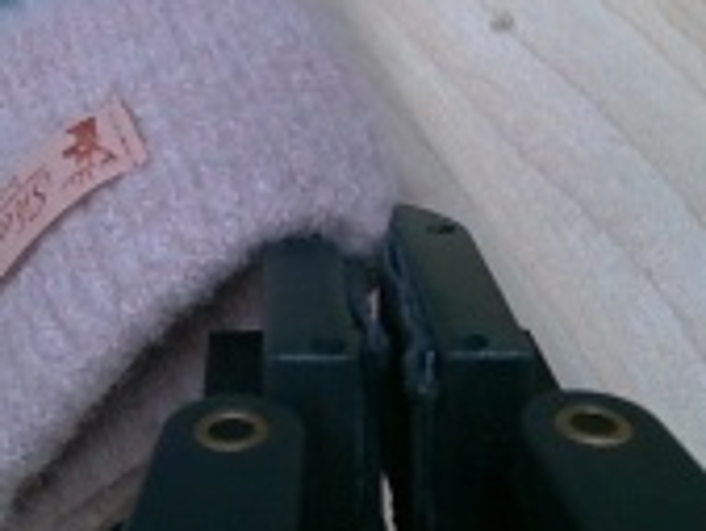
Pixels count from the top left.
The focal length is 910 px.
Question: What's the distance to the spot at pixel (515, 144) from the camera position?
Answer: About 15 cm.

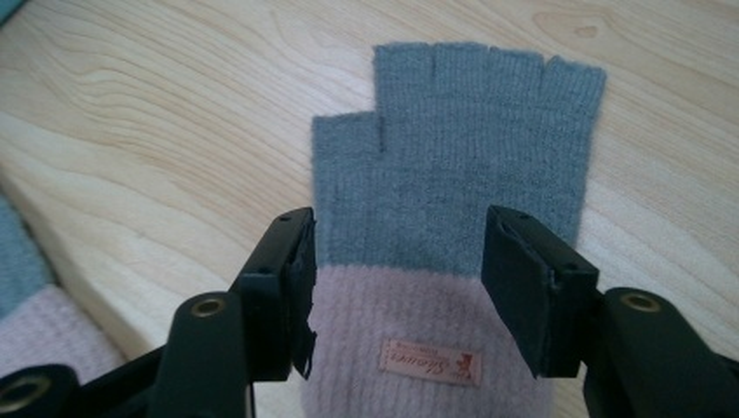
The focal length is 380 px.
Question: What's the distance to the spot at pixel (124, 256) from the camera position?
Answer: About 16 cm.

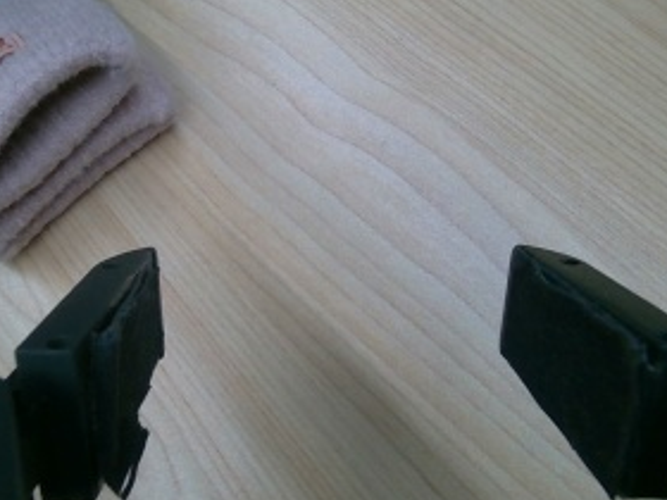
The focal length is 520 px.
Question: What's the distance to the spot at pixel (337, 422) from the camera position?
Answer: About 15 cm.

